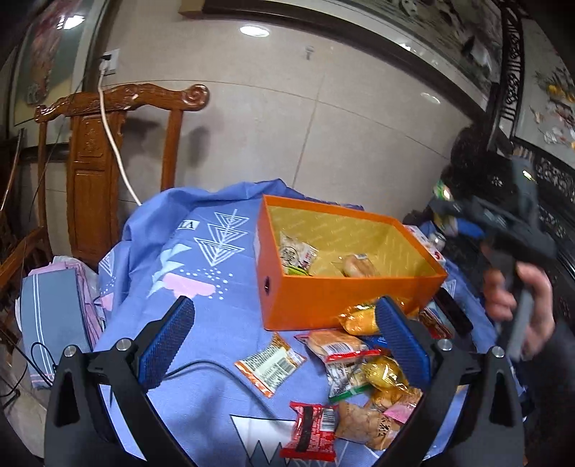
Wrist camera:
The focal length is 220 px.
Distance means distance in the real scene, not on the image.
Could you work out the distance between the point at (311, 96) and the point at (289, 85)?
Approx. 0.065 m
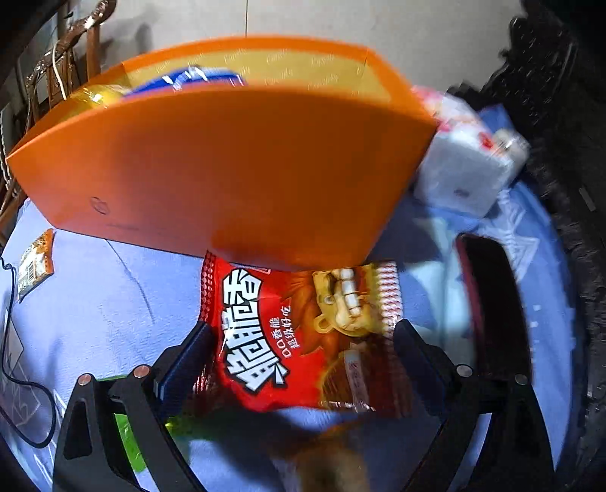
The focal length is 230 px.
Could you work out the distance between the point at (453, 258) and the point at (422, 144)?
Approx. 0.147 m
